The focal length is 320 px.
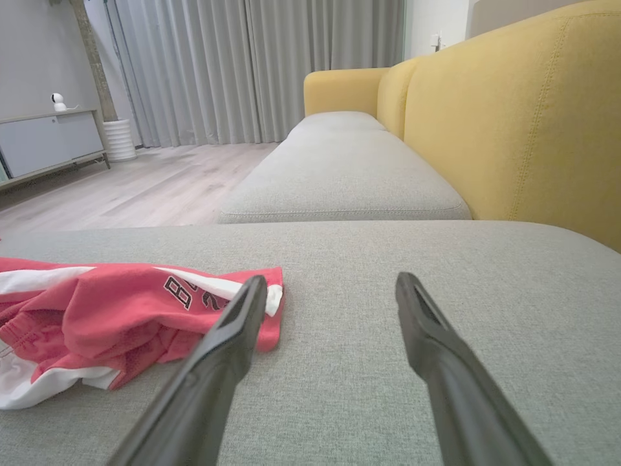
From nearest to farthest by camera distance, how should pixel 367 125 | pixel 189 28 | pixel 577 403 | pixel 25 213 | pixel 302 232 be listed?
pixel 577 403 → pixel 302 232 → pixel 367 125 → pixel 25 213 → pixel 189 28

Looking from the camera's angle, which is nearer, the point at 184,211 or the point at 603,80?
the point at 603,80

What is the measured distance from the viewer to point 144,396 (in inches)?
8.31

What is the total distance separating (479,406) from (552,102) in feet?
1.996

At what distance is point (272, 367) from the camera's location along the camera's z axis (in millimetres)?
224

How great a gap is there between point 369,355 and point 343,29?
381.7 centimetres

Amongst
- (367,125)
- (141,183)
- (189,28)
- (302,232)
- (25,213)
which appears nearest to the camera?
(302,232)

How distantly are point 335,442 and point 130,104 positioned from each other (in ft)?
14.474

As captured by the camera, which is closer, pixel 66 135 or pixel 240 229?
pixel 240 229

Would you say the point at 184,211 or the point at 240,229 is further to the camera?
the point at 184,211

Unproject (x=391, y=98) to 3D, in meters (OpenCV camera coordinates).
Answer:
(0.470, -0.782, 1.893)

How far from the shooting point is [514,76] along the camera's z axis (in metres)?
0.554

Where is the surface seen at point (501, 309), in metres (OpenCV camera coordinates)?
(0.166, 0.067, 0.264)

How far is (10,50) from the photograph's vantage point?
7.889ft

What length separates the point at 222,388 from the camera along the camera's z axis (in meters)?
0.071

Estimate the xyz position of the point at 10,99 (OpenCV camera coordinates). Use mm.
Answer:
(-2181, -973, 2402)

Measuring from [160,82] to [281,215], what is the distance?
376.6 centimetres

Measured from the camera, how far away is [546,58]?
0.495 m

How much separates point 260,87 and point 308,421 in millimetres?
3877

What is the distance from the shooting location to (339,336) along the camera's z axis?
245 millimetres

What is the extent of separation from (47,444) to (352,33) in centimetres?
389.3

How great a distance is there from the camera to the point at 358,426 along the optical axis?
0.601 feet

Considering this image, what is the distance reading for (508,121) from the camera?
1.859 ft
